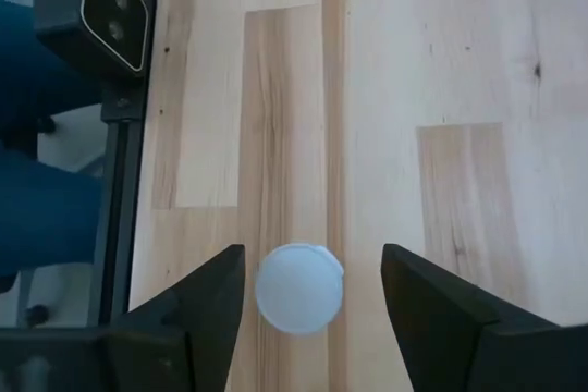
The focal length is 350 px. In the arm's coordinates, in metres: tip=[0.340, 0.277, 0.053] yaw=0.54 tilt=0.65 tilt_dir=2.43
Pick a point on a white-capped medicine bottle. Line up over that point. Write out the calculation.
White-capped medicine bottle: at (299, 288)
Going straight down, the gripper lands at: (308, 257)
Gap right in the picture ≈ -0.002 m
Gap up in the picture ≈ -0.008 m
Picture right, in the arm's axes = (cos(yaw), sin(yaw)) = (cos(0.54), sin(0.54)) = (0.858, 0.514)
Picture up, in the arm's axes = (-sin(yaw), cos(yaw)) = (-0.514, 0.858)
Move = gap right × picture right + gap up × picture up = -0.002 × (0.858, 0.514) + (-0.008) × (-0.514, 0.858) = (0.002, -0.008) m
New position = tip + move = (0.340, 0.277) + (0.002, -0.008) = (0.342, 0.269) m
Length of the move = √(0.002² + (-0.008)²) = 0.008 m
Lined up before the move (within 0.02 m)? 0.008 < 0.02, so yes
